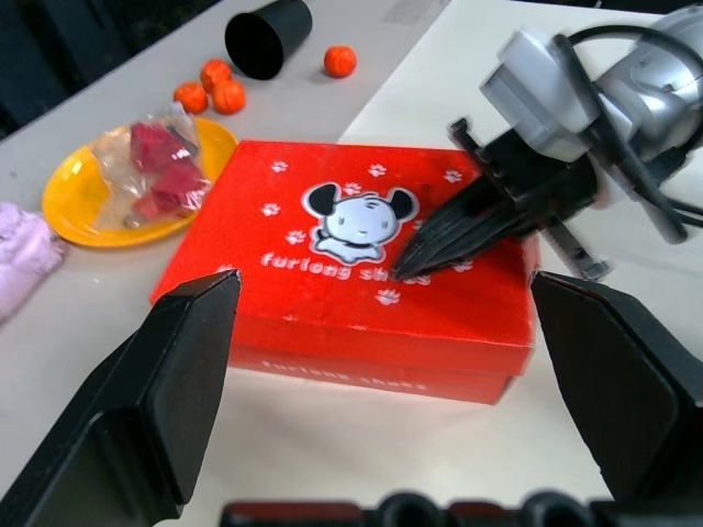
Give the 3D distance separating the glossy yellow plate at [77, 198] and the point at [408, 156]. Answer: Just about 326 mm.
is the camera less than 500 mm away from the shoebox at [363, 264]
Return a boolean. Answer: true
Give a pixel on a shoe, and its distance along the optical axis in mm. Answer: I don't see any shoe in this image.
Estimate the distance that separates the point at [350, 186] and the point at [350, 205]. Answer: roughly 19 mm
